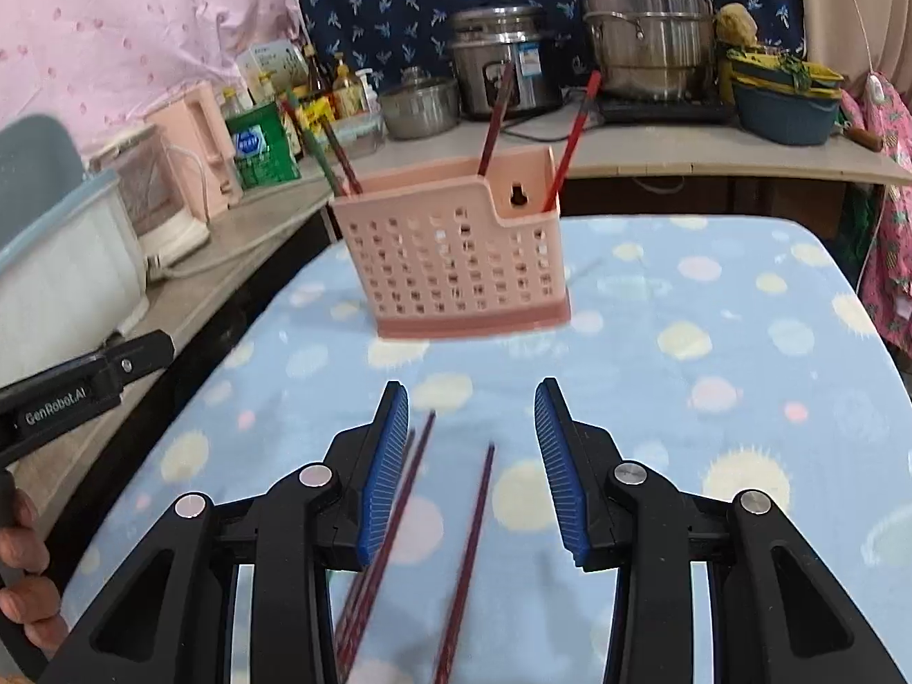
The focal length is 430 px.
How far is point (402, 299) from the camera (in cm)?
38.1
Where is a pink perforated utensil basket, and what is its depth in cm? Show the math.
Position in the image: (451, 252)
Endpoints: (354, 263), (559, 234)
Apparent size = √((559 − 354)² + (263 − 234)²) = 207 px
Actual size ≈ 17.8 cm
Depth = focal length × actual size ÷ apparent size = 430 × 17.8 ÷ 207 = 37.0 cm
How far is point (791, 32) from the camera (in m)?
0.685
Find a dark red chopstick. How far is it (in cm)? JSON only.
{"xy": [597, 77], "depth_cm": 31.1}
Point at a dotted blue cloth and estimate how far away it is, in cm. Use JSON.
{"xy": [719, 343], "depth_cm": 30.8}
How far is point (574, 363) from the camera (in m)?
0.332
